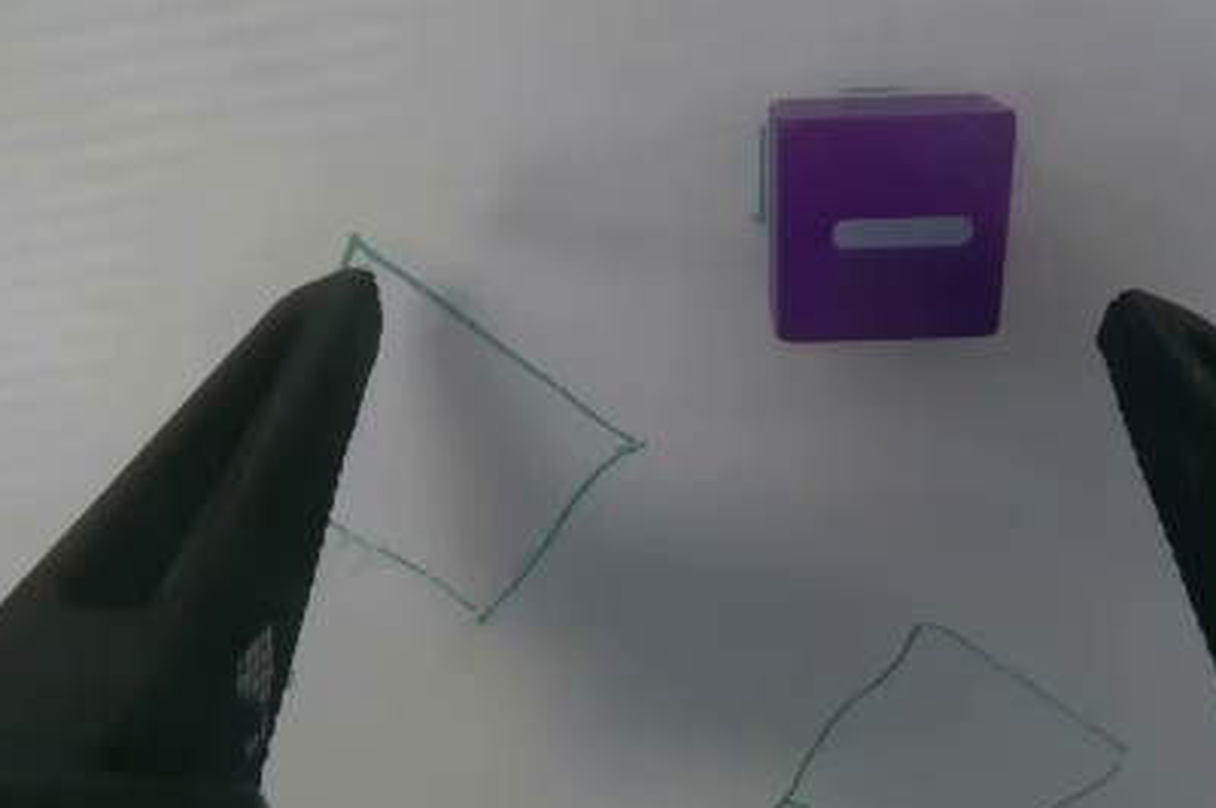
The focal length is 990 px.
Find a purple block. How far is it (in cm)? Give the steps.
Pixel: (889, 162)
Edges: (770, 217), (1007, 217)
Size in the image = 1007 - 770 = 237 px
True size ≈ 3.0 cm
Distance = focal length * true size / size in the image = 990 * 3.0 / 237 = 12.5 cm
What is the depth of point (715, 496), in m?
0.159
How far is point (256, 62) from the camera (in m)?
0.134
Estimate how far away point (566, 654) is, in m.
0.171
